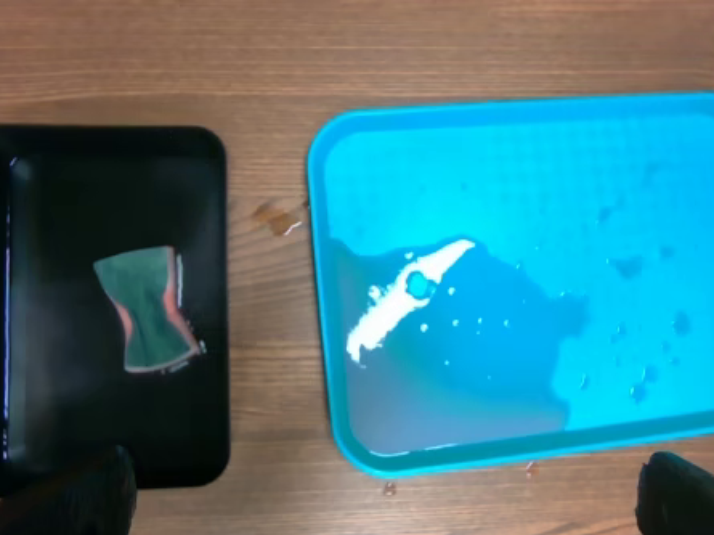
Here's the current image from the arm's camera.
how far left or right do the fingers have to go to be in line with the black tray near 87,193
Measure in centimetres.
Left: 24.2 centimetres

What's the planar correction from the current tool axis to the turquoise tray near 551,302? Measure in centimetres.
Right: 14.4 centimetres, down: 13.9 centimetres

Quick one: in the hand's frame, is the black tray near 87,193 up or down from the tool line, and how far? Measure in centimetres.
Down: 4.2 centimetres

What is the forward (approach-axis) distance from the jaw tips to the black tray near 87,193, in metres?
Approximately 0.339 metres

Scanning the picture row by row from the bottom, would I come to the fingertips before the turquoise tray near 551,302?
Yes

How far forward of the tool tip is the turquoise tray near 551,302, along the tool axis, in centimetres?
Approximately 33.5 centimetres

